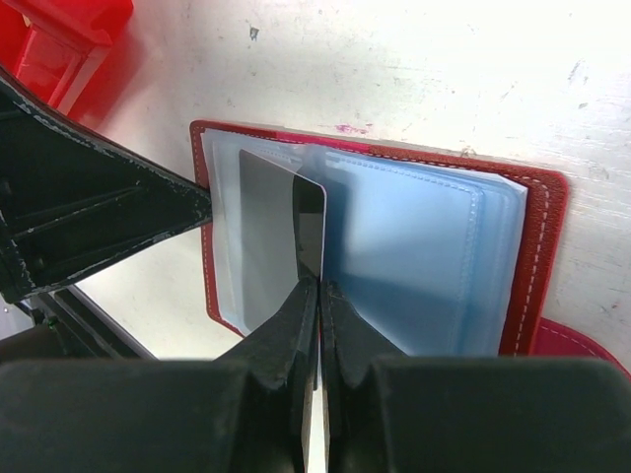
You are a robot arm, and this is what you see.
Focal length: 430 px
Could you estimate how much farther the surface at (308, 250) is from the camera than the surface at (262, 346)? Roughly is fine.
~65 millimetres
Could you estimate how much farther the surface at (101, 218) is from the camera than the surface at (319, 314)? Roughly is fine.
~52 millimetres
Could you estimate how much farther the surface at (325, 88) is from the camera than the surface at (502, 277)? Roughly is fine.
~31 millimetres
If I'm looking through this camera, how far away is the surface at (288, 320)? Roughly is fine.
~102 millimetres
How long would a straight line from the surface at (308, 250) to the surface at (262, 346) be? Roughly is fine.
~68 millimetres
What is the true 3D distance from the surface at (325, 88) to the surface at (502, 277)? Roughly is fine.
~83 millimetres
